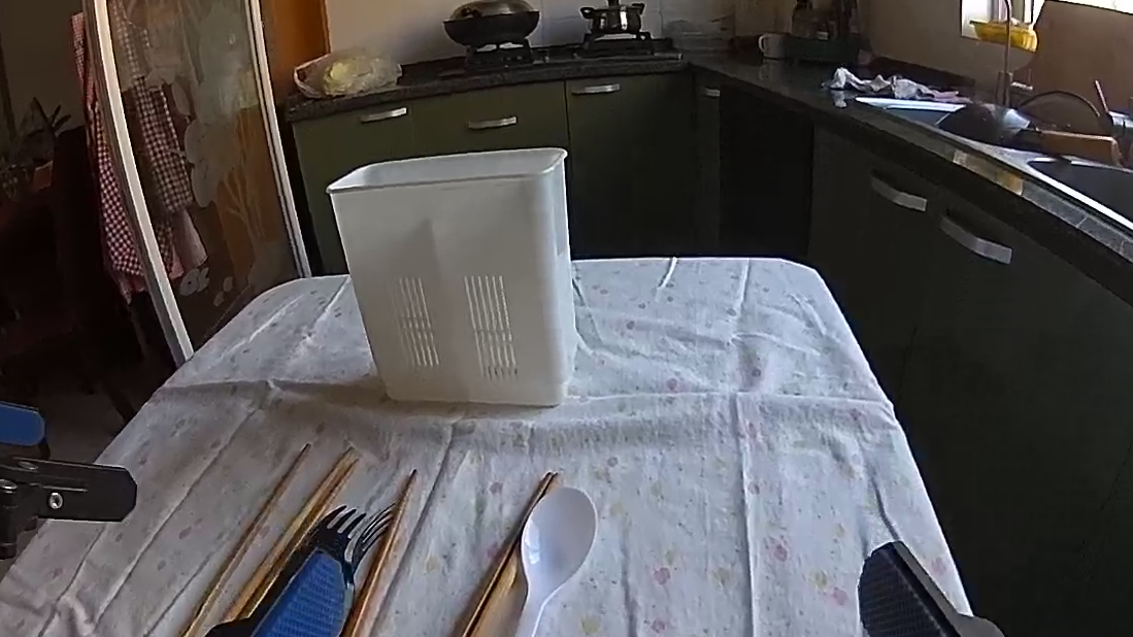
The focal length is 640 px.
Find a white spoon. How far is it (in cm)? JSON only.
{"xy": [561, 527], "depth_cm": 32.2}
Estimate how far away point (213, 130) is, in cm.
130.1
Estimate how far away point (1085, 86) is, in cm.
81.2
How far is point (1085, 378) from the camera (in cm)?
47.2
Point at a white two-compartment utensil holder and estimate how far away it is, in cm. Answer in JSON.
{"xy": [458, 247], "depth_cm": 35.8}
